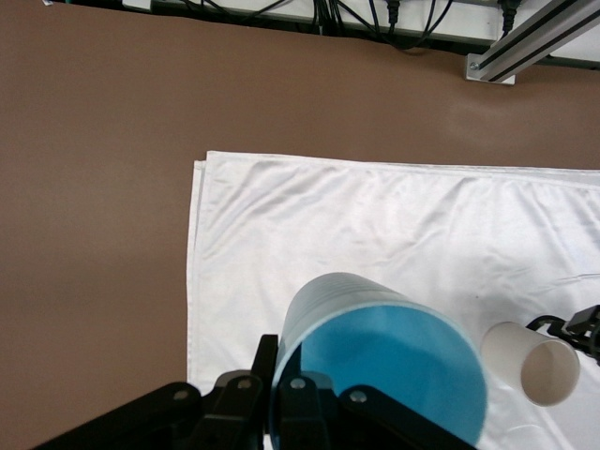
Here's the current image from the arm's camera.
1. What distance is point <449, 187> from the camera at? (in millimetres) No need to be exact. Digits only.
559
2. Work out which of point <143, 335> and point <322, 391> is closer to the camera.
point <322, 391>
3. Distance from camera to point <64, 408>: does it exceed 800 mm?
no
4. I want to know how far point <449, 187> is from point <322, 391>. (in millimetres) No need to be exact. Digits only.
504
